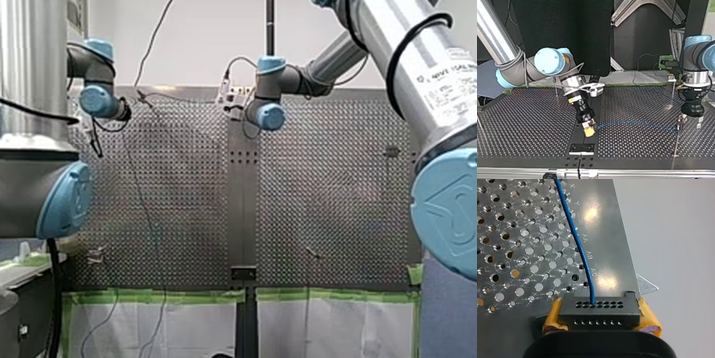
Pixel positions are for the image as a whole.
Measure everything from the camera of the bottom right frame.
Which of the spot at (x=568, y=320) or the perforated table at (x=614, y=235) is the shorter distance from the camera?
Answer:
the spot at (x=568, y=320)
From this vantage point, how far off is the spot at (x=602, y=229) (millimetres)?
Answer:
260 mm
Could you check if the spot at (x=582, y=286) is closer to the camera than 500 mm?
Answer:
yep
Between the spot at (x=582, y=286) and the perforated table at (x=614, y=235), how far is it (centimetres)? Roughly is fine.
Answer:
7 cm
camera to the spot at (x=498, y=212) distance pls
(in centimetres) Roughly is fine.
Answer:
23 cm
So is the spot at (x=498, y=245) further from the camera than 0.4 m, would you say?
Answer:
nope
